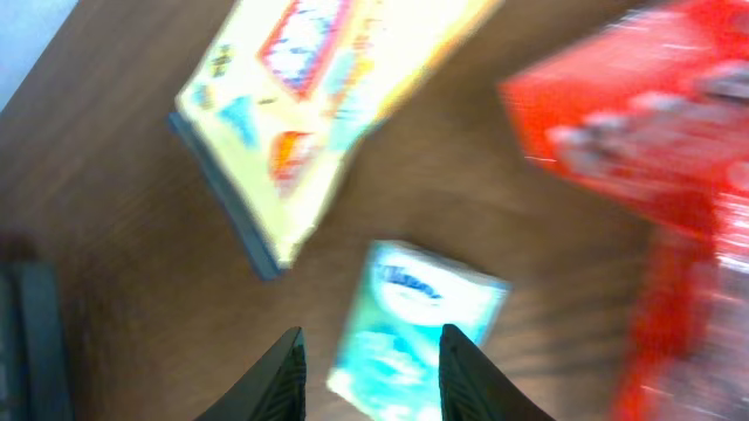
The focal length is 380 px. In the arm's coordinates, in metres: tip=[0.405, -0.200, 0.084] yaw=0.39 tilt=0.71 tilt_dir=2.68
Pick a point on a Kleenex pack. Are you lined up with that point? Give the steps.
Kleenex pack: pixel (423, 292)
Where the gripper would land if lowered vertically: (450, 306)
Offset right in the image ≈ -0.011 m
Offset up in the image ≈ 0.005 m
Image right, in the arm's axes = (cos(yaw), sin(yaw)) = (cos(0.39), sin(0.39)) = (0.925, 0.380)
Image up, in the arm's axes = (-sin(yaw), cos(yaw)) = (-0.380, 0.925)
Move = offset right × image right + offset up × image up = -0.011 × (0.925, 0.380) + 0.005 × (-0.380, 0.925) = (-0.012, 0.000) m
Goal = tip + move = (0.405, -0.200) + (-0.012, 0.000) = (0.393, -0.200) m
Distance to move = √((-0.012)² + 0.000²) = 0.012 m
Lined up (within 0.02 m)? 0.012 < 0.02, so yes
